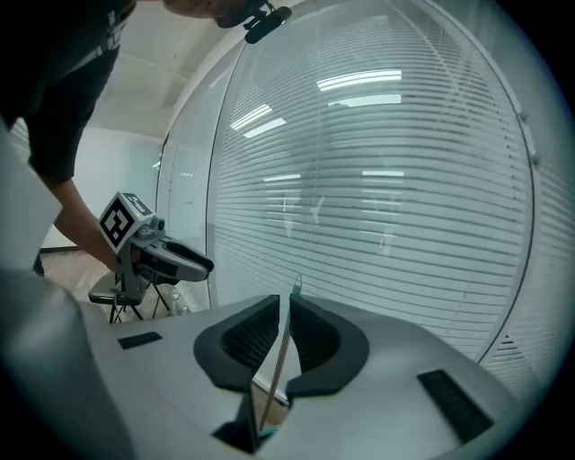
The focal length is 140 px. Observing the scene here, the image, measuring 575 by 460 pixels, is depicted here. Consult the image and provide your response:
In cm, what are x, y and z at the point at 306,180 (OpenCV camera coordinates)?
(5.1, -12.2, 34.3)

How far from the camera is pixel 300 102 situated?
13.21 inches

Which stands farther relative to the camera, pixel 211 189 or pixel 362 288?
pixel 211 189

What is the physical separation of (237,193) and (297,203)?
28.0cm

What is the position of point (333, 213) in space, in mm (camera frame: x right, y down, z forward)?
(108, -31, 307)

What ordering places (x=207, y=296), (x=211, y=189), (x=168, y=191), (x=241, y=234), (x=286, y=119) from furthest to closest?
(x=168, y=191), (x=207, y=296), (x=211, y=189), (x=241, y=234), (x=286, y=119)

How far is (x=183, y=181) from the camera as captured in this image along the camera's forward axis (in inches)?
35.69

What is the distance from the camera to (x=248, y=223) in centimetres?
48.1

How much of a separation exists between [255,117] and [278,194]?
35.8 centimetres

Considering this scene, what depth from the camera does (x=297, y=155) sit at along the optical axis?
13.91 inches

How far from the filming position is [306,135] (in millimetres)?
334

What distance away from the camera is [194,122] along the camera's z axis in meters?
0.866

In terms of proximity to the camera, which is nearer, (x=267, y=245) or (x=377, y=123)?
(x=377, y=123)

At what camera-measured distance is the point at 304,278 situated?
35.8 centimetres

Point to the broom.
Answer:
[279,352]

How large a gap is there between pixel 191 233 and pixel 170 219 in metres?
0.762

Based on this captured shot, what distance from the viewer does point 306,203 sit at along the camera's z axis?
13.60 inches

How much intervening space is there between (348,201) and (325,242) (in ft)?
0.357
